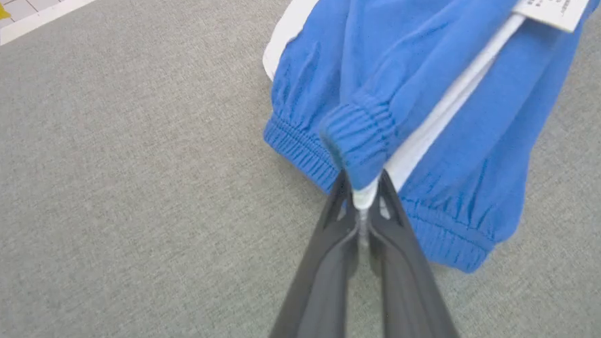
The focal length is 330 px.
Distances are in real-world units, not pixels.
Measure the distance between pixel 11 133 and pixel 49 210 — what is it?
0.085 metres

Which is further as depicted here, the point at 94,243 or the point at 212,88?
the point at 212,88

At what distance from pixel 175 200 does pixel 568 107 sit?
0.269m

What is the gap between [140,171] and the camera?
231 millimetres

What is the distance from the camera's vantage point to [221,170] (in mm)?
221

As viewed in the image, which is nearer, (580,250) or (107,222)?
(580,250)

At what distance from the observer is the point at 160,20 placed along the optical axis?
0.305 m

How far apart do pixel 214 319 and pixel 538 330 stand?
0.177 m

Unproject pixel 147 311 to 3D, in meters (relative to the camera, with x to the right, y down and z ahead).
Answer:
(-0.082, 0.077, 0.195)

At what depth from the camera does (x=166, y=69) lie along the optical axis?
269 millimetres

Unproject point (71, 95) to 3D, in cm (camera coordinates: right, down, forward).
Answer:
(-17.4, -5.7, 27.5)

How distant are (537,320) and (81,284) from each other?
0.845 ft

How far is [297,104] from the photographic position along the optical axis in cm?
21.6

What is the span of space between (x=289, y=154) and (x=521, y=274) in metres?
0.152

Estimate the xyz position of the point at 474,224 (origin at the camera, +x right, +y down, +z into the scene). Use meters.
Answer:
(0.079, 0.026, 0.143)

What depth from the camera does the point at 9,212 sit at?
9.31 inches

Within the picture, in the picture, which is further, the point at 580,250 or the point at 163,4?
the point at 163,4

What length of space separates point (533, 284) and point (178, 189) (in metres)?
0.219

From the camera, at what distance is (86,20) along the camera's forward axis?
1.081 feet

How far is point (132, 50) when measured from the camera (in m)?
0.289

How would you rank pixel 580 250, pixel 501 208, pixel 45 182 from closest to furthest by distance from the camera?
pixel 501 208 < pixel 580 250 < pixel 45 182

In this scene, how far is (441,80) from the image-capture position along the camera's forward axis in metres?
0.104

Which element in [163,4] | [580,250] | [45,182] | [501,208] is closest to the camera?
[501,208]
